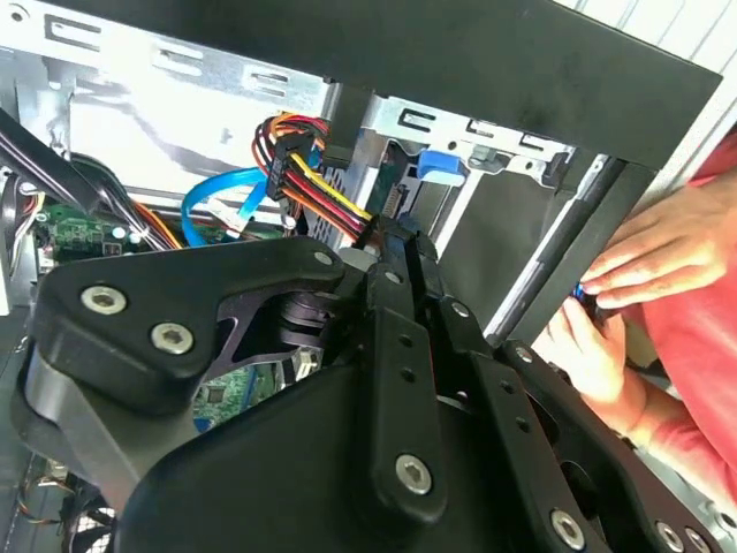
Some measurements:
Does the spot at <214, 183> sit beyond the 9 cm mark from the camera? yes
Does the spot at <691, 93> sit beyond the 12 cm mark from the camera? yes
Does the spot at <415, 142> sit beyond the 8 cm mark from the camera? yes
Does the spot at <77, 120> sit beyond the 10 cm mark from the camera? yes
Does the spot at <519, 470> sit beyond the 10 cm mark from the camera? no
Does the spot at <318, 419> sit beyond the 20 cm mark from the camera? no
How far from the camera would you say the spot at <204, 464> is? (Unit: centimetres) 6.1 cm
